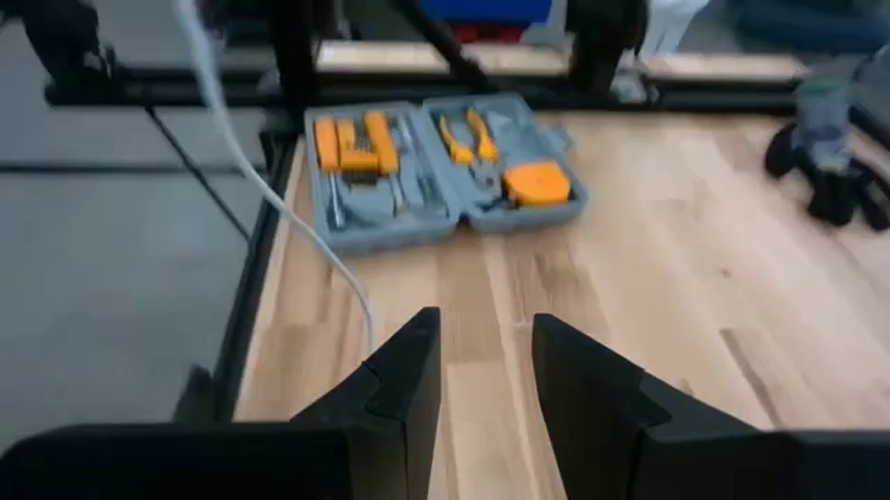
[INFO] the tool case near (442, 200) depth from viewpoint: 40.6 cm
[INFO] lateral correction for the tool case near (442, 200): Left
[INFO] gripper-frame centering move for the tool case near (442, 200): Left: 1.5 cm; down: 4.4 cm
